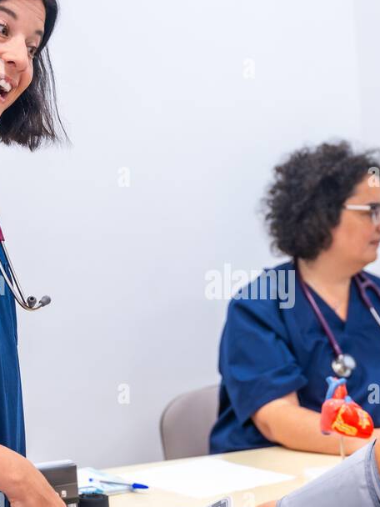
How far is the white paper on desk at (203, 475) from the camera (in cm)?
221.7
